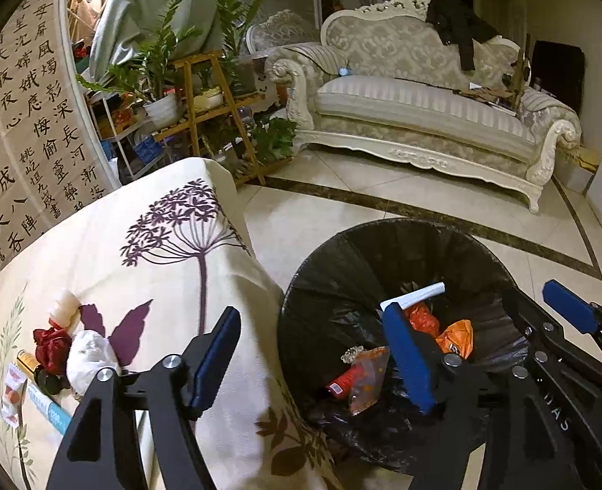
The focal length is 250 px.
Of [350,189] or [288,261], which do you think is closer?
[288,261]

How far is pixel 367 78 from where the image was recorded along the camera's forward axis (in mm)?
1205

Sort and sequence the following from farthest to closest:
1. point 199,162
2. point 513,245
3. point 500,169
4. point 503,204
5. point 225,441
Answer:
point 503,204
point 500,169
point 513,245
point 199,162
point 225,441

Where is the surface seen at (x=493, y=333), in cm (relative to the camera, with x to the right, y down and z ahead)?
(21.3, 9.8, 20.8)

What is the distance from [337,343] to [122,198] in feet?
1.072

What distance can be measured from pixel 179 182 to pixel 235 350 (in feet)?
0.723

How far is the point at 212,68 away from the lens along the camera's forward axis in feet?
2.802

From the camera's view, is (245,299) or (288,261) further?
(288,261)

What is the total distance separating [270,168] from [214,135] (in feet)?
1.205

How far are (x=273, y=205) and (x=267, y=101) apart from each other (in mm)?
1587

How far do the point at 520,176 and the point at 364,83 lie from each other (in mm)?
1015

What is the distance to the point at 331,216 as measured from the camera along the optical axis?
1139 millimetres

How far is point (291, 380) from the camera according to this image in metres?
0.191

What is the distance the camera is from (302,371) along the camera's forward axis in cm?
21.2

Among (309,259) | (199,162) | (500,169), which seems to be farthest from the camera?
(500,169)

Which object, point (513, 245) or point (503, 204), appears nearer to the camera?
point (513, 245)

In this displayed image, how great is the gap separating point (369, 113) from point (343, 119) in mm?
170

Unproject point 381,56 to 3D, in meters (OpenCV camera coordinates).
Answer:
(0.549, -1.330, 1.350)

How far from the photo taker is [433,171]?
1.326m

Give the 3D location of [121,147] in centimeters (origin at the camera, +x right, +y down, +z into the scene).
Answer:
(-86.9, -46.4, 92.0)

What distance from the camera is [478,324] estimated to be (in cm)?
23.5

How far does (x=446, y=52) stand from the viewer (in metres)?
1.126

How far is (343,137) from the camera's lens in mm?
1342
